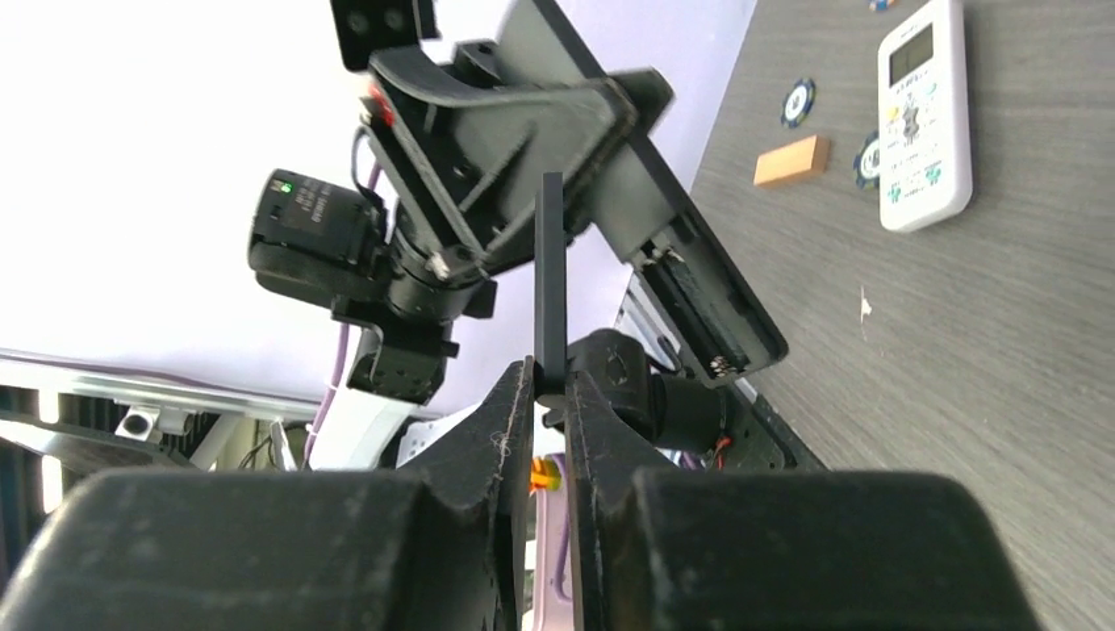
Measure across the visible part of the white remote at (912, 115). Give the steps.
Actual span: about 5.1 cm
Edge pixels: (879, 116), (968, 115)
Span in pixels = sqrt((968 - 879)^2 + (116 - 115)^2) = 89 px
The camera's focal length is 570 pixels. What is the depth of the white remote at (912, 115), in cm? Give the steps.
Depth = focal length * actual span / span in pixels = 570 * 5.1 / 89 = 32.7 cm
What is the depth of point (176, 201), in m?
0.627
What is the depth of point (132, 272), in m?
0.649
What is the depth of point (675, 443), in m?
0.449
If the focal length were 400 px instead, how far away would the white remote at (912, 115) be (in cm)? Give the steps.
Depth = focal length * actual span / span in pixels = 400 * 5.1 / 89 = 22.9 cm
